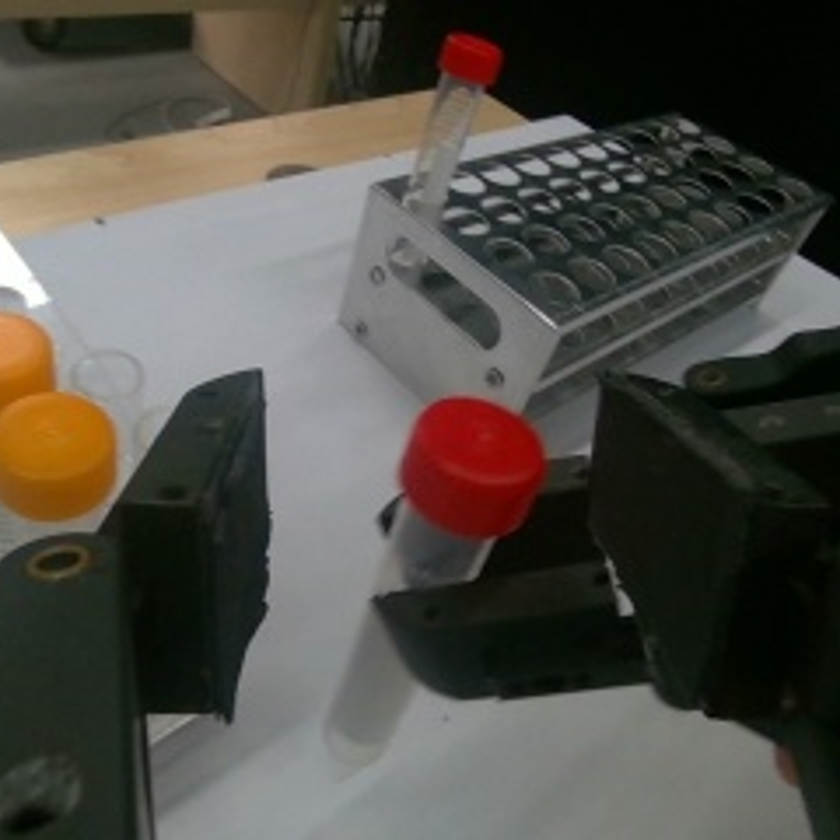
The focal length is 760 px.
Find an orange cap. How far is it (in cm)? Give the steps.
Pixel: (50, 435)
Opposite edges: (52, 393), (52, 519)
Size in the image = 519 - 393 = 126 px
Physical size ≈ 2.2 cm
Distance from the camera = focal length × physical size / size in the image = 760 × 2.2 / 126 = 13.3 cm
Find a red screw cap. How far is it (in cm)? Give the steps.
Pixel: (474, 449)
Opposite edges: (442, 526), (502, 407)
Size in the image = √((502 - 442)² + (526 - 407)²) = 133 px
Physical size ≈ 2.1 cm
Distance from the camera = focal length × physical size / size in the image = 760 × 2.1 / 133 = 12.0 cm
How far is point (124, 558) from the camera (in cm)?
7.6
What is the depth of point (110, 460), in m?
0.129
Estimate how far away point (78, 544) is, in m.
0.076
